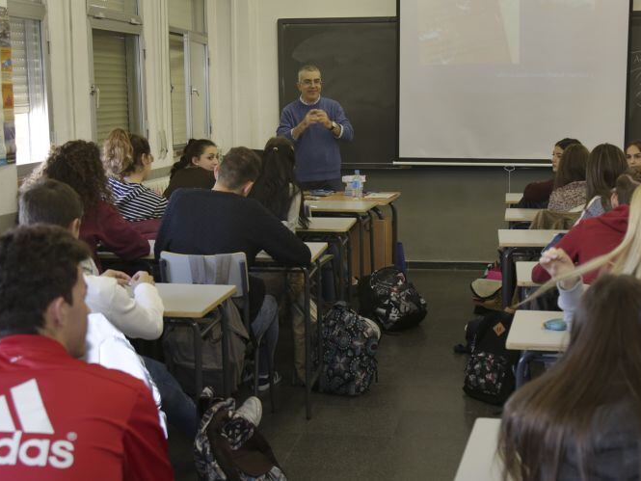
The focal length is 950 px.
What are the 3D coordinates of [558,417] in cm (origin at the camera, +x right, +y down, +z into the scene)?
(38, 29, 151)

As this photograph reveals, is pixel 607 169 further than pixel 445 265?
No

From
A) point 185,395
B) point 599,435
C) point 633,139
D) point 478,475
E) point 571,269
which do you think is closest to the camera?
point 599,435

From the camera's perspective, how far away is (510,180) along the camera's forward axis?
319 inches

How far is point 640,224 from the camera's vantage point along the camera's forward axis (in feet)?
8.09

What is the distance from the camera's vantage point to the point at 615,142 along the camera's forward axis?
25.2 feet

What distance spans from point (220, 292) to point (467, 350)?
2.22 metres

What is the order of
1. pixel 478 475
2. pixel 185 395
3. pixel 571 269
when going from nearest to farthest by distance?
pixel 478 475, pixel 571 269, pixel 185 395

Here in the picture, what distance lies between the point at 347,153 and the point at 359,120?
31 cm

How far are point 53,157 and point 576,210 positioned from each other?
9.56 feet

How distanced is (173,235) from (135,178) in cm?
115

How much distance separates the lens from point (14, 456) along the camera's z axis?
1.57 metres

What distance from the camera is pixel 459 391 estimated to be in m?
4.80

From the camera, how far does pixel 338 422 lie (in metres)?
4.38

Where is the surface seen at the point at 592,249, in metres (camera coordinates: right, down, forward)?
(1.05, 0.03, 3.60)

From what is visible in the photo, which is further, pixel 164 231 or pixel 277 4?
pixel 277 4

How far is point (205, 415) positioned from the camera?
3.21m

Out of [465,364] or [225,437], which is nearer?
[225,437]

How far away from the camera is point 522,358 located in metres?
2.99

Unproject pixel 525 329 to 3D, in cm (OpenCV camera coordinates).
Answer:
(69, 30, 314)

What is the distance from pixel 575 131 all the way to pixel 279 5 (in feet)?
9.17

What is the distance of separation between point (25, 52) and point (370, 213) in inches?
105

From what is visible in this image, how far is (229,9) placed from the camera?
830 centimetres
